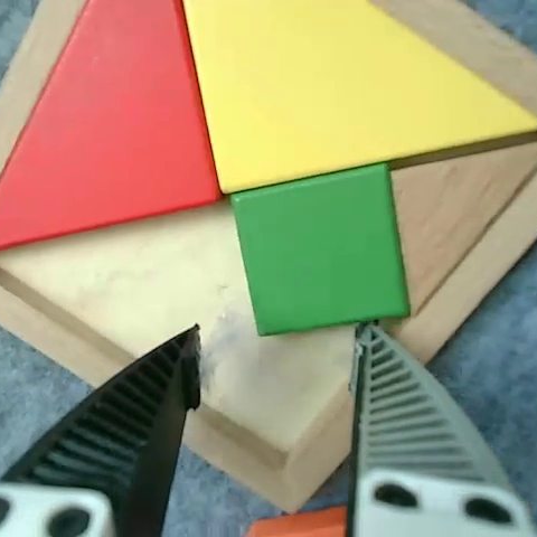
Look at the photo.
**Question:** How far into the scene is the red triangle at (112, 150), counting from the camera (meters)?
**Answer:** 0.140

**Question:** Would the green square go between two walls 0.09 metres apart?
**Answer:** Yep.

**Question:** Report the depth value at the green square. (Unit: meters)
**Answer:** 0.136

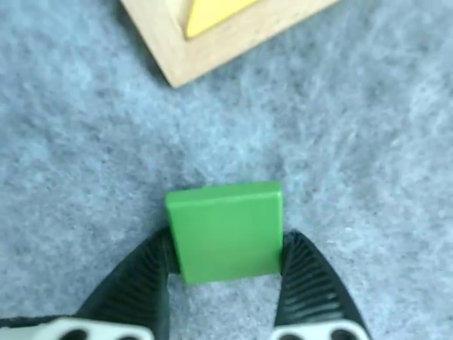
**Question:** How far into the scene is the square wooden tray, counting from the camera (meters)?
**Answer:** 0.094

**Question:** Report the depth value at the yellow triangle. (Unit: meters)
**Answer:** 0.088

